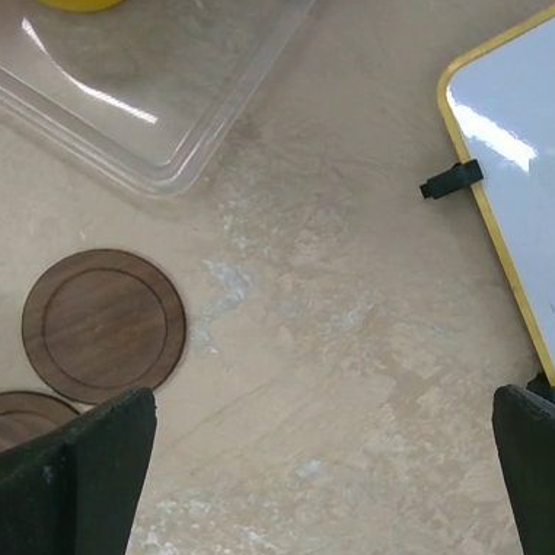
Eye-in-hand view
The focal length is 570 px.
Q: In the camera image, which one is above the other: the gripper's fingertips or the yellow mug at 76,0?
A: the yellow mug at 76,0
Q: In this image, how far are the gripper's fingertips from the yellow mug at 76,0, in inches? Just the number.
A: 11.4
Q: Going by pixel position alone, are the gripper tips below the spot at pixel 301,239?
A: yes
